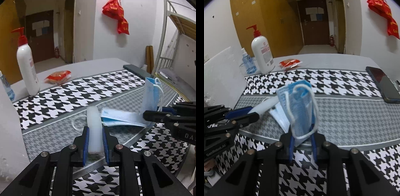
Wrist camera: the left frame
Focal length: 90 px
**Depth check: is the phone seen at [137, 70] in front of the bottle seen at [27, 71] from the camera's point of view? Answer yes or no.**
no

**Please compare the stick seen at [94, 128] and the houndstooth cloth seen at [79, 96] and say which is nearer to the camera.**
the stick

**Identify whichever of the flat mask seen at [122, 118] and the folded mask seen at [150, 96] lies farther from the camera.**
the flat mask

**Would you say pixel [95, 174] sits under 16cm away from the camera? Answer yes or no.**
yes

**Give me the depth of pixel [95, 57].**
around 127.8cm

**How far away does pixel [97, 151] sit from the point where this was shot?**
around 10.1cm

